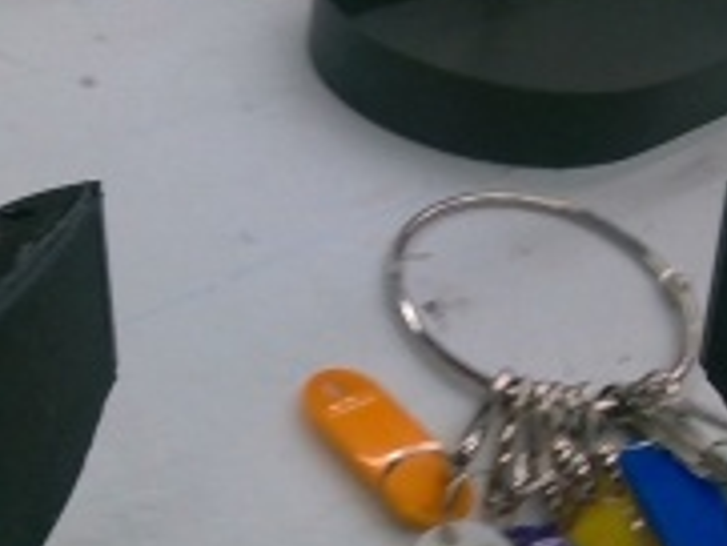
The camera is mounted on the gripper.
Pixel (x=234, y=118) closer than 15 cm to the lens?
No
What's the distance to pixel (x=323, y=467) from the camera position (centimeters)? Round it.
Approx. 20 cm
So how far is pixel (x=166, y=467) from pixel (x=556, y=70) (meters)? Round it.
Approx. 0.24 m
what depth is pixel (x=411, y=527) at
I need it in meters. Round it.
Approx. 0.19 m
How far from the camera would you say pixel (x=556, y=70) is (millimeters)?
Approx. 355 mm
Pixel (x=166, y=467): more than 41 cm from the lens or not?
No
